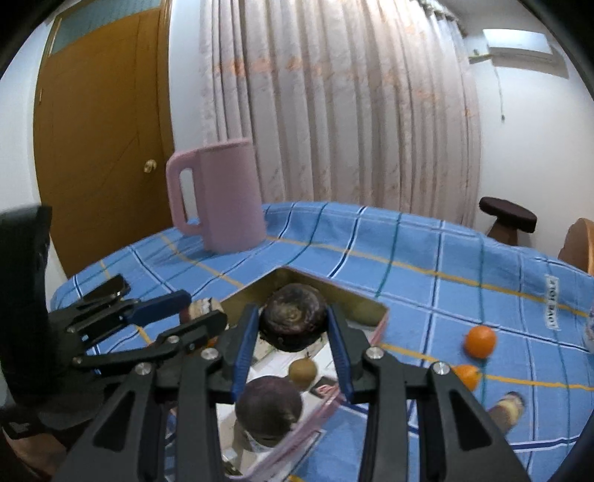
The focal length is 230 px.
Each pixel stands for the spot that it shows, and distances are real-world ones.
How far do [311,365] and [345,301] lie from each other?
0.08 m

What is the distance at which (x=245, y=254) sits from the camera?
0.42 m

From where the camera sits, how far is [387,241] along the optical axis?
358 millimetres

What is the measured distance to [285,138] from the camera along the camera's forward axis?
1012 mm

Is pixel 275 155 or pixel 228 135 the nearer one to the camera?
pixel 228 135

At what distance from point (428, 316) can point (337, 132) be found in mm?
1157

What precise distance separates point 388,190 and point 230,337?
4.667ft

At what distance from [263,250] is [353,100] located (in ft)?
3.56

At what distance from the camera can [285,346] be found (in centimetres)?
11.2

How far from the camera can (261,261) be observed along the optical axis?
1.294 feet

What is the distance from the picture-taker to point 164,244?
1.473 feet

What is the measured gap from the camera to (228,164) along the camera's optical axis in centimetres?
37.1

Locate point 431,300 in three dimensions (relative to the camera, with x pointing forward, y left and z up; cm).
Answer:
(25.6, -18.8, -6.2)

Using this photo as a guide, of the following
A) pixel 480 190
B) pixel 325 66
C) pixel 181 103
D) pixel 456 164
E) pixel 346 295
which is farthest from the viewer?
pixel 480 190

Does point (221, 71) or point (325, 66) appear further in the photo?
point (325, 66)

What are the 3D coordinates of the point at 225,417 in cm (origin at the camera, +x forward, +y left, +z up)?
(15.1, 5.4, -13.9)

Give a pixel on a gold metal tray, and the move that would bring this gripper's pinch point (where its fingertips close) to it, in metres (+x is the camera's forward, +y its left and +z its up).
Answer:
(366, 301), offset (0.086, -0.075, -0.011)

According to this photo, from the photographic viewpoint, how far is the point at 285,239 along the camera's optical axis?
0.46 m
